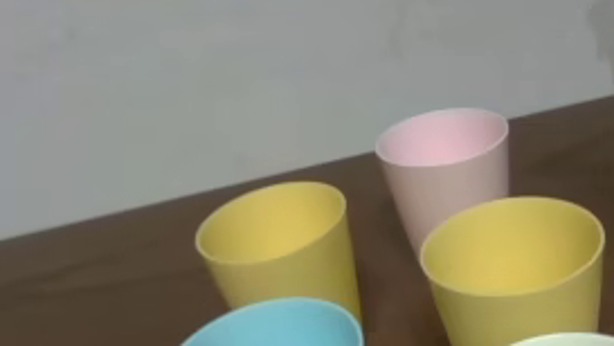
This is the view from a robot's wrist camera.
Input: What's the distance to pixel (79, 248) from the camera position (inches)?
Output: ~23.9 in
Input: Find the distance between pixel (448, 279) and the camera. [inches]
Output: ~12.5 in
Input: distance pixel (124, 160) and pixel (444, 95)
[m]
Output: ~0.265 m
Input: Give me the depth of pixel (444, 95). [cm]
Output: ~61.0 cm
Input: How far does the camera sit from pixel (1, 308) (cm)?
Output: ~54.7 cm
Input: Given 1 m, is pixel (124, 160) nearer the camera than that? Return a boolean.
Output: true
